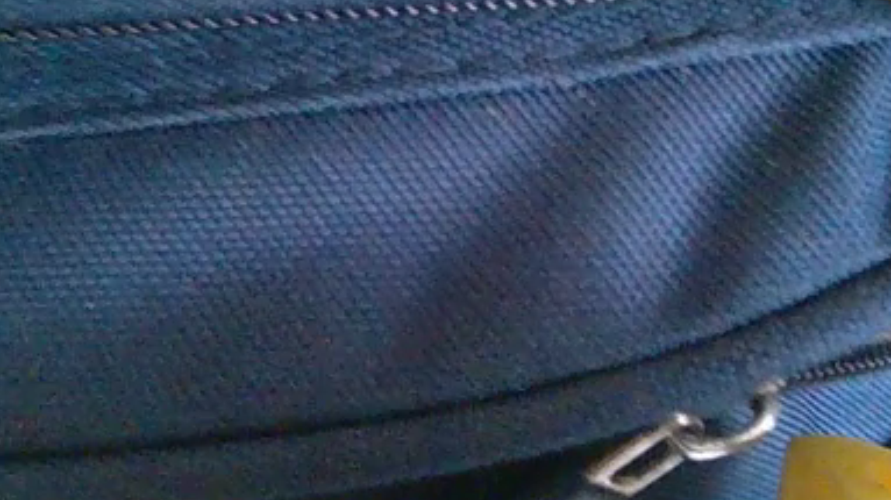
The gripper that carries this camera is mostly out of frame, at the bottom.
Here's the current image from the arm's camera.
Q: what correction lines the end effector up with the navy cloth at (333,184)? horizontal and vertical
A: 14 mm to the left / 35 mm up
